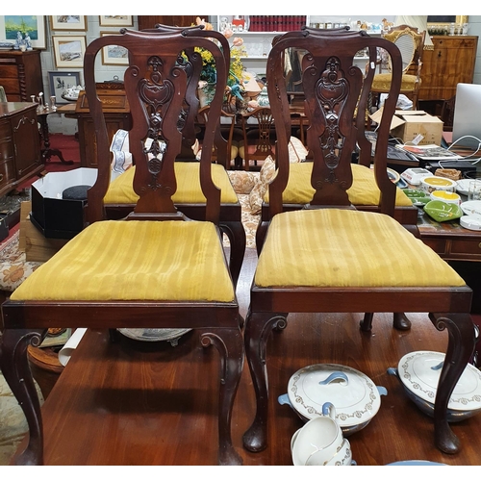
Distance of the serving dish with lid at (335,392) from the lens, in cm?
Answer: 186.0cm
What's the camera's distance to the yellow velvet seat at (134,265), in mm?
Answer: 1795mm
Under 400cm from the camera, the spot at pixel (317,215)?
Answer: yes
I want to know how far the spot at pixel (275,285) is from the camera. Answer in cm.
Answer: 175.1cm
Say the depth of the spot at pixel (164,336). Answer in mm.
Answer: 2126mm
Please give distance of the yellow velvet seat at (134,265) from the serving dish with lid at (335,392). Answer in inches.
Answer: 20.8in
